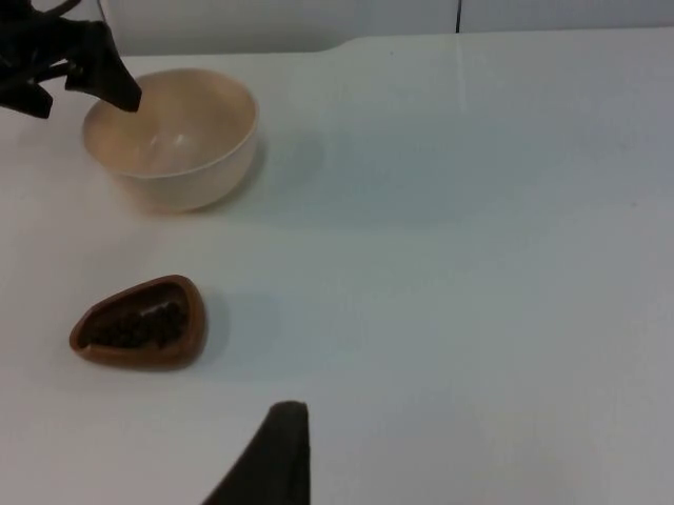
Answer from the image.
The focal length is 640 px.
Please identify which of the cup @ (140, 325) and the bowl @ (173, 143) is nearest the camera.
The closer one is the cup.
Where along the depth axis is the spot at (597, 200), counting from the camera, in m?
Depth: 0.544 meters.
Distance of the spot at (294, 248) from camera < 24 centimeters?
No.
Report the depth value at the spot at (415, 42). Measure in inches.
Close to 28.4 inches.
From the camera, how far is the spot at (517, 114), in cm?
62.7 centimeters, roughly.
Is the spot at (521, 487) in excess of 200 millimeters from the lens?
Yes.
